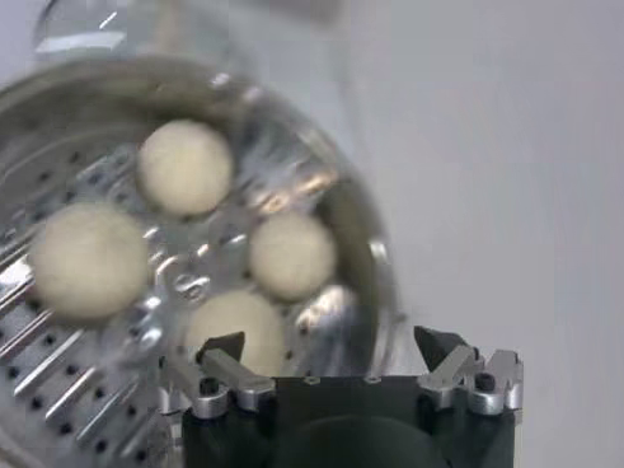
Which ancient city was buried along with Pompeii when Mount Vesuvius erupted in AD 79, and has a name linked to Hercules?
It was Herculaneum.
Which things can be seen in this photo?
Metal steamer, four white round buns, clear glass-like object, gripper
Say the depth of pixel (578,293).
about 0.393m
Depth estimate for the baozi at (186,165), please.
about 0.318m
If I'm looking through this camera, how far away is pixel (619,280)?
about 0.368m
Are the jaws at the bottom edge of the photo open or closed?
The jaws are open.
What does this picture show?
A robot gripper is over a pale surface beside a round metal steamer holding four white, bun-like balls.
